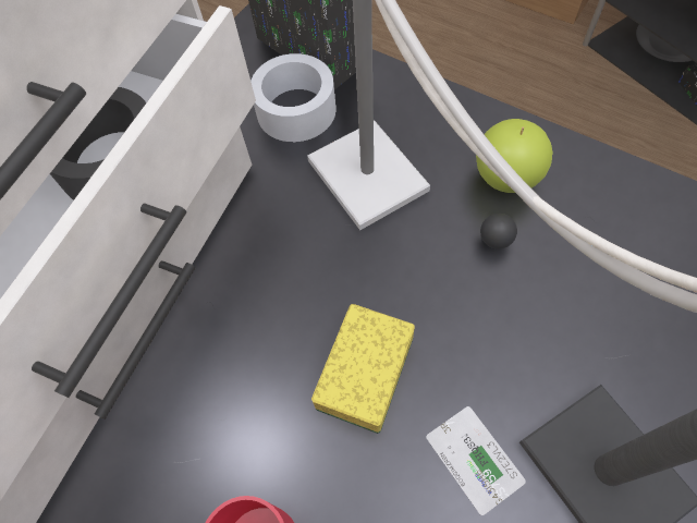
> Find the distance between the sponge at <364, 368> and the camera. Report lengths in centimeters. Answer in JSON.
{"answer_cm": 55.5}
> For this photo, is pixel <454, 447> or pixel <318, 173> closer to the camera? Answer in JSON.
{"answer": "pixel <454, 447>"}
> Can you tell if pixel <219, 154> is more than 89cm away from the camera? Answer in JSON.
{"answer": false}
> Seen from the camera, which is farther off, the card at <475, 460> or pixel <334, 27>? Answer in JSON.
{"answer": "pixel <334, 27>"}
